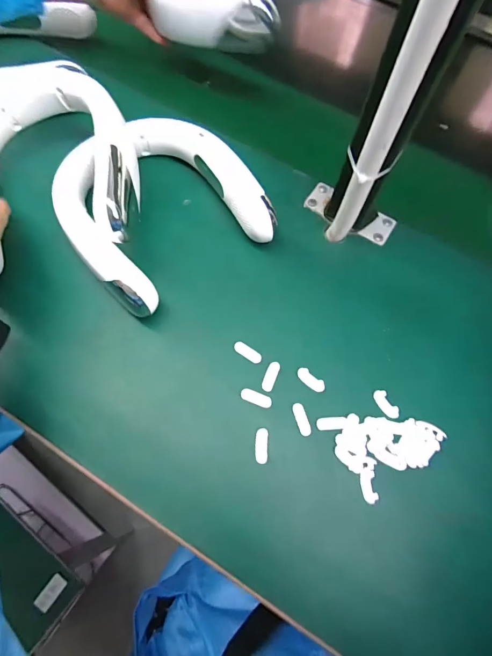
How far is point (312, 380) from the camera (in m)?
0.343
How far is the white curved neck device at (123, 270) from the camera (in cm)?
38.8
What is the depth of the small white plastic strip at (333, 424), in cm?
33.1
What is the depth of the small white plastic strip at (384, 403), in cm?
34.0
